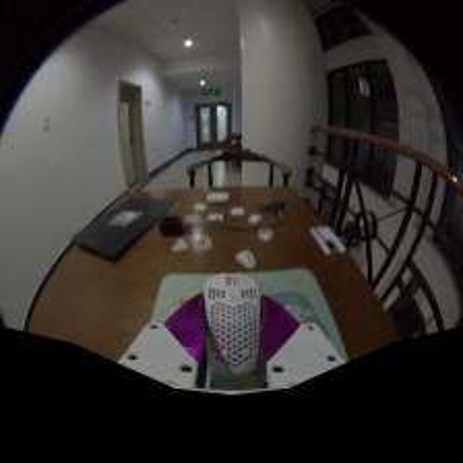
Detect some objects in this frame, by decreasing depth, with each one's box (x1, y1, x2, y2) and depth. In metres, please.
1. wooden chair: [186, 149, 291, 188]; 1.238 m
2. small white card: [229, 207, 244, 217]; 0.507 m
3. black laptop: [72, 198, 178, 260]; 0.413 m
4. small round sticker: [258, 227, 273, 242]; 0.411 m
5. small black box: [159, 215, 184, 236]; 0.397 m

